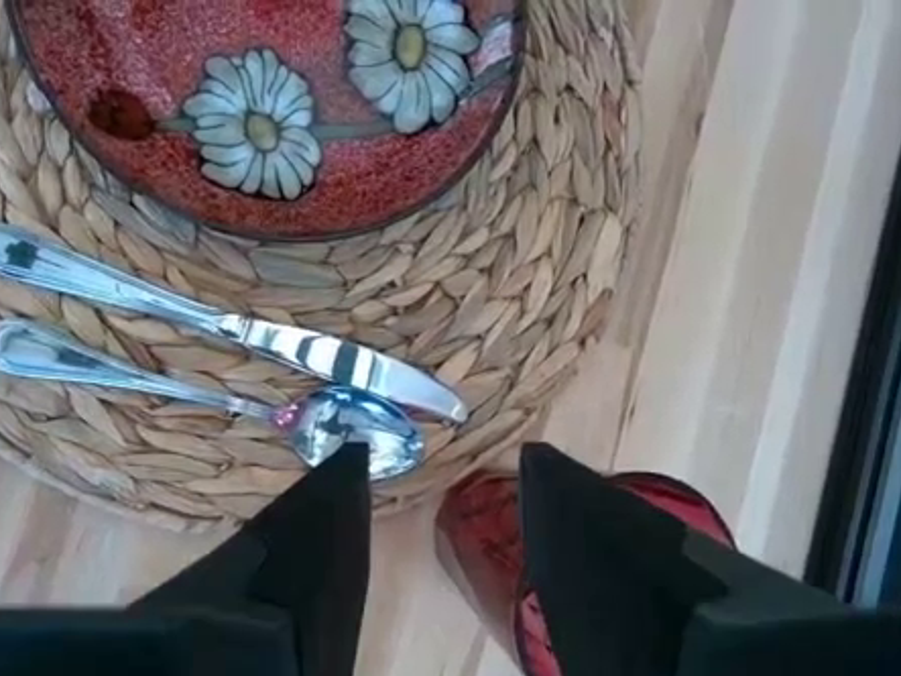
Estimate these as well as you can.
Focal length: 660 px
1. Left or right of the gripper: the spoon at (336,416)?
My answer: left.
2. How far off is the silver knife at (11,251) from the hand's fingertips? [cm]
The silver knife at (11,251) is 22.9 cm away.
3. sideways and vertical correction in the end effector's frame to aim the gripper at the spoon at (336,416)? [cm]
It's 3.1 cm left and 5.8 cm down.
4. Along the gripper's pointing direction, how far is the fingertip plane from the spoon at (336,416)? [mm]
Looks like 150 mm.
